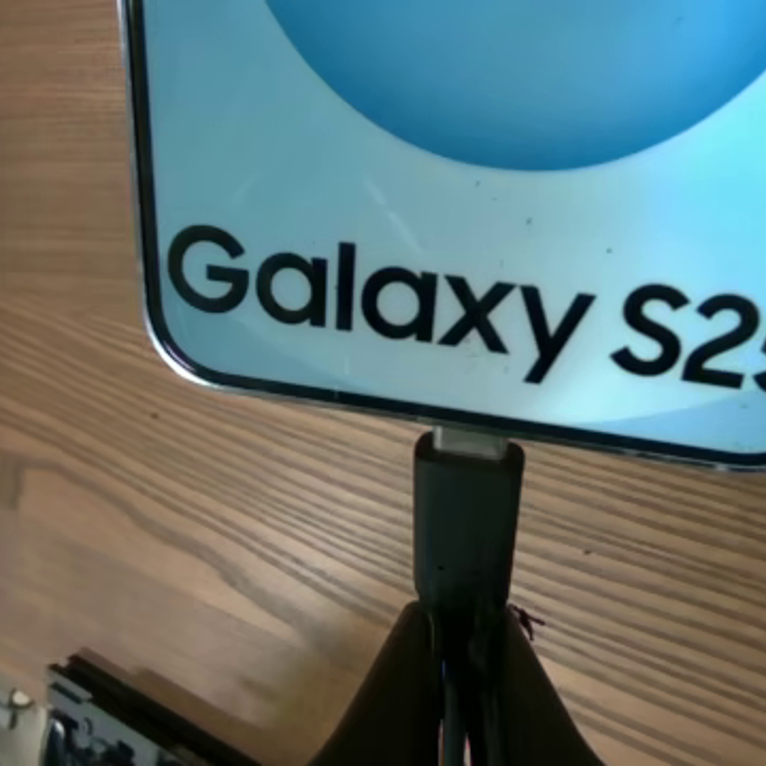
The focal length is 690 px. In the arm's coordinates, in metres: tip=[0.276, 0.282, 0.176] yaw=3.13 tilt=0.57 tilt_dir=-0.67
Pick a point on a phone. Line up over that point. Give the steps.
Phone: pixel (530, 215)
Spot straight below the gripper: (686, 433)
Gap right in the picture ≈ 0.018 m (measured in the arm's xy plane; from this camera angle, the point appears left of the landing spot)
Gap up in the picture ≈ 0.052 m
Picture right, in the arm's axes = (cos(yaw), sin(yaw)) = (cos(3.13), sin(3.13)) = (-1.000, 0.012)
Picture up, in the arm's axes = (-sin(yaw), cos(yaw)) = (-0.012, -1.000)
Move = gap right * picture right + gap up * picture up = 0.018 * (-1.000, 0.012) + 0.052 * (-0.012, -1.000) = (-0.019, -0.052) m
New position = tip + move = (0.276, 0.282) + (-0.019, -0.052) = (0.257, 0.230) m
Distance to move = sqrt((-0.019)^2 + (-0.052)^2) = 0.055 m
Lined up before the move (within 0.02 m)? 0.055 >= 0.02, so no
